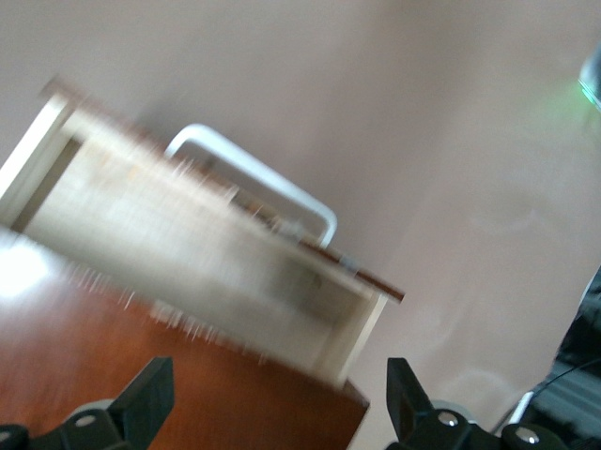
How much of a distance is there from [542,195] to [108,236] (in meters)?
0.69

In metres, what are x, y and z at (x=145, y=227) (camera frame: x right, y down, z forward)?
(-0.135, -0.001, 0.309)

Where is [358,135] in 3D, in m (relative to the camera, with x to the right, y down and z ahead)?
(0.078, -0.133, 0.517)

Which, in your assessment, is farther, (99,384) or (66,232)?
(66,232)

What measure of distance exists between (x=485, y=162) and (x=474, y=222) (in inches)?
3.95

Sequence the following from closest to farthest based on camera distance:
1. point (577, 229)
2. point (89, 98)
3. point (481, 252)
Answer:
point (89, 98) → point (481, 252) → point (577, 229)

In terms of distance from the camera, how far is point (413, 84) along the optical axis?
540mm

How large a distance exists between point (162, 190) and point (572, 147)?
714 millimetres

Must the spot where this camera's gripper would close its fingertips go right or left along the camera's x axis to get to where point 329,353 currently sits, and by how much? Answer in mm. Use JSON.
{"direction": "right", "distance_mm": 36}

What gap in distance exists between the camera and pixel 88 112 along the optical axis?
0.24m

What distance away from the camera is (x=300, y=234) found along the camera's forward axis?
31.7 cm

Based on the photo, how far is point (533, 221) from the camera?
64.3cm

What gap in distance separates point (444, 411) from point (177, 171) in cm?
23.5

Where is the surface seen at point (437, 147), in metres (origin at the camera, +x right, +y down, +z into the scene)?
(0.207, -0.127, 0.563)

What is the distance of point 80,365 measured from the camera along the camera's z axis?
238 millimetres

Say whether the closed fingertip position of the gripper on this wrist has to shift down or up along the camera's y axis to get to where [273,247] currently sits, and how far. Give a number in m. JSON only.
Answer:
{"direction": "up", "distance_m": 0.044}

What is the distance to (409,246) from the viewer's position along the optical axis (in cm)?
56.2

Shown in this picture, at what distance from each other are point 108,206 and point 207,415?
0.603 ft

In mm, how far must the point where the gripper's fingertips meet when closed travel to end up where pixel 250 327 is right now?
193

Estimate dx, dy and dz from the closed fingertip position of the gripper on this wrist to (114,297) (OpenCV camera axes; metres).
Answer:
(-0.117, -0.016, 0.079)

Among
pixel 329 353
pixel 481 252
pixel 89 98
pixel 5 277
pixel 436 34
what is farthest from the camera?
pixel 481 252

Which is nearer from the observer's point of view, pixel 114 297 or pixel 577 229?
pixel 114 297

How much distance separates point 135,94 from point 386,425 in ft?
1.94

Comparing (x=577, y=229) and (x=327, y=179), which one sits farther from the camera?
(x=577, y=229)

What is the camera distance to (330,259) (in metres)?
0.32

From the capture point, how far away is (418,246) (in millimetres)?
567

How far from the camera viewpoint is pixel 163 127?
0.43 m
